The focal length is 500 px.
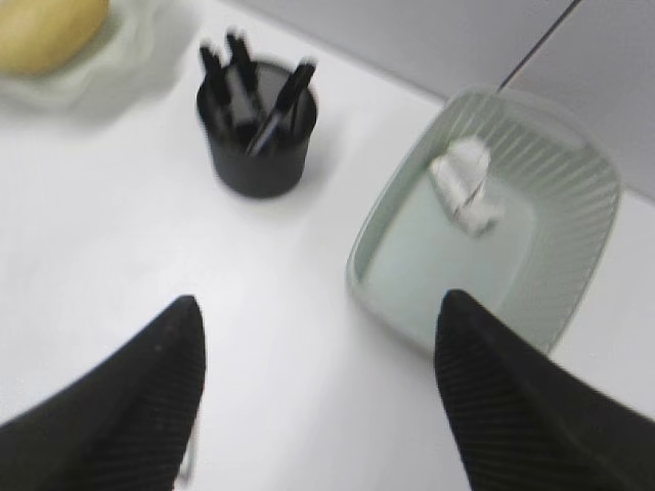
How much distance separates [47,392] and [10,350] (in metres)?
0.04

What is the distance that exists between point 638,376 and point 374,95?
0.33m

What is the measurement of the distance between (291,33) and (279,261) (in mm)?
223

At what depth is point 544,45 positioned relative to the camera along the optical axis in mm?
376

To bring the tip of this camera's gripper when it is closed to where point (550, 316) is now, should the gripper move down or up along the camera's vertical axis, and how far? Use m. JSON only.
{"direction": "down", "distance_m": 0.039}

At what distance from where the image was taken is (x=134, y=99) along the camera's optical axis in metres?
0.42

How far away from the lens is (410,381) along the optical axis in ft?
1.29

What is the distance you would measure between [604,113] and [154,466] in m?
0.42

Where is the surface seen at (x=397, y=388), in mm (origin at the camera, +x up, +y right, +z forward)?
(-125, 53, 390)

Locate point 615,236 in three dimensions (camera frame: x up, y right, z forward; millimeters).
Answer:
(-9, 253, 449)

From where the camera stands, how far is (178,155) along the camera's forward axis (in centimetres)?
41.6

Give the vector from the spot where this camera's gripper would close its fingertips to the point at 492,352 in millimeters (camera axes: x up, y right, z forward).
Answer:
(3, 30, -31)

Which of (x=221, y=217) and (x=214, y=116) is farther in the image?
(x=221, y=217)

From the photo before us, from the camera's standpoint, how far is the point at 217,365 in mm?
378

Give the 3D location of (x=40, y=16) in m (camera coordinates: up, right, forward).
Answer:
(0.163, -0.224, 0.392)

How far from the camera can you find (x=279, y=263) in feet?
1.32

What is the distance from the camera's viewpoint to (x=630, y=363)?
1.373 ft

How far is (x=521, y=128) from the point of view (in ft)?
1.34

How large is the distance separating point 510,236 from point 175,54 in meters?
0.33

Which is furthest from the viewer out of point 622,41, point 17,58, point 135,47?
point 135,47

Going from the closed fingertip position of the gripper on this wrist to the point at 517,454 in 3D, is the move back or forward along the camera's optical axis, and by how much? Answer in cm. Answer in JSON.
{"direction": "back", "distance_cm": 4.2}

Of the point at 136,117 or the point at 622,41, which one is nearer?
the point at 622,41

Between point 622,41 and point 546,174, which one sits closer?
point 622,41

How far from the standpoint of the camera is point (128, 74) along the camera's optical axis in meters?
0.43

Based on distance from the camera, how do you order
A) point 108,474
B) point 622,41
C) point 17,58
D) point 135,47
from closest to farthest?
point 108,474, point 622,41, point 17,58, point 135,47

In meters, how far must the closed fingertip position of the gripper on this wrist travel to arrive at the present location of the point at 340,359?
0.28

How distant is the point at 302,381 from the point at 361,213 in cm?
14.3
